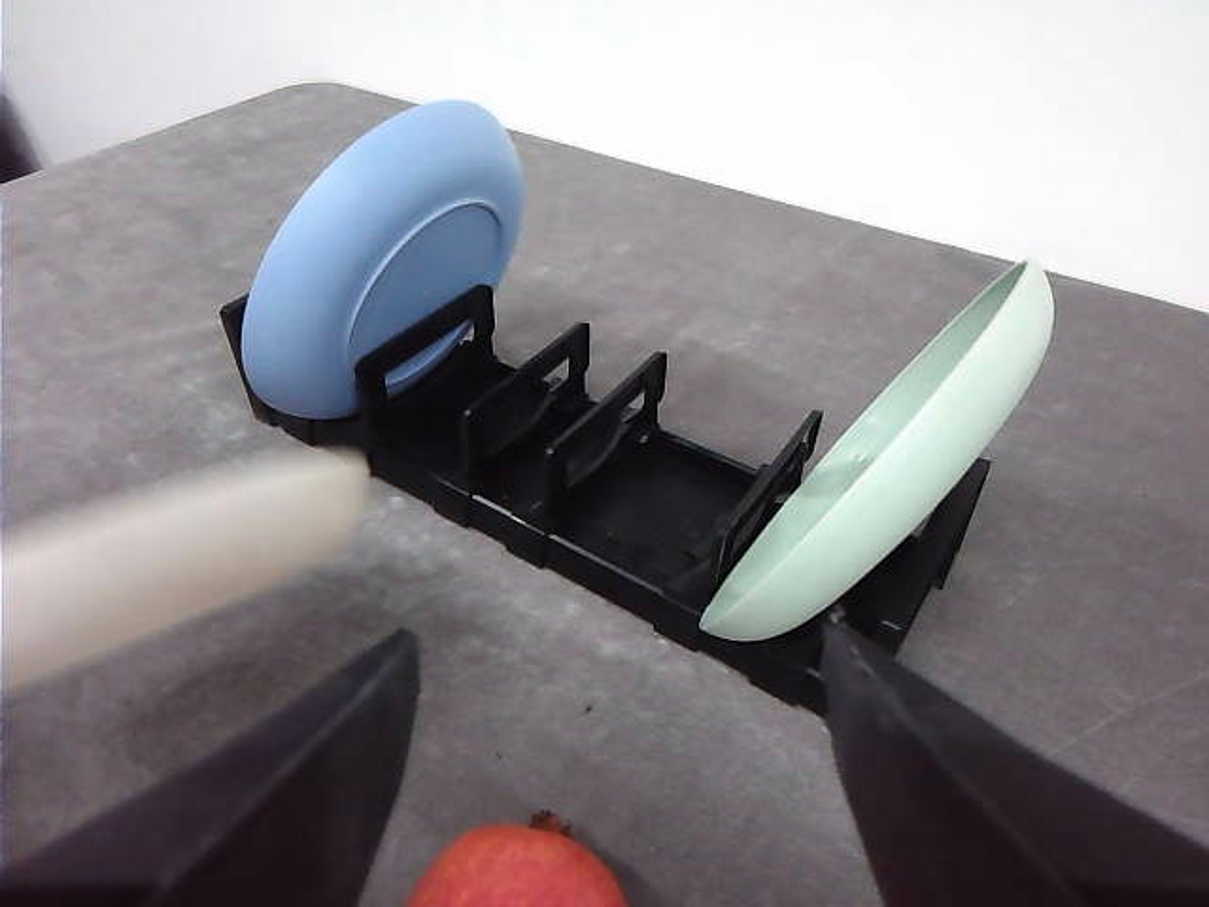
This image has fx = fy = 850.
The estimate for the length of the blue plate at pixel (408, 222) is 176 mm.
